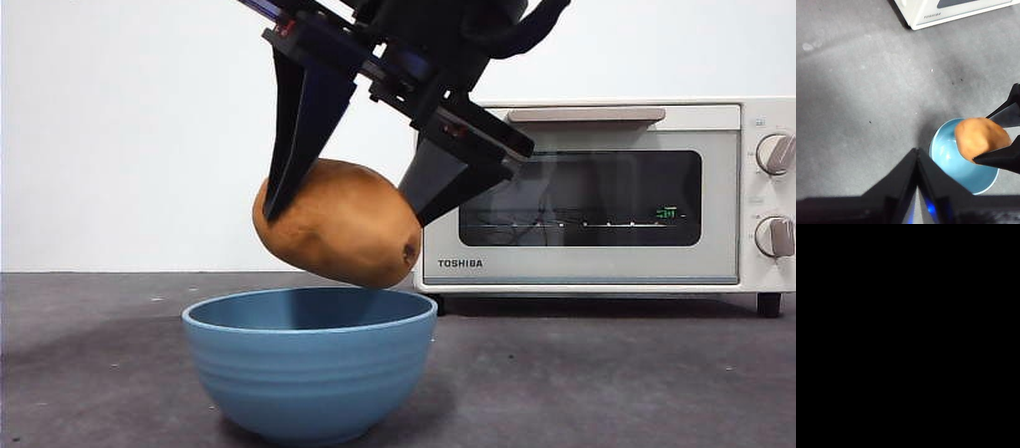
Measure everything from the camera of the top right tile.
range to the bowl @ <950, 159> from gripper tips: 27 centimeters
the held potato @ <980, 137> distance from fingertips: 17 centimeters
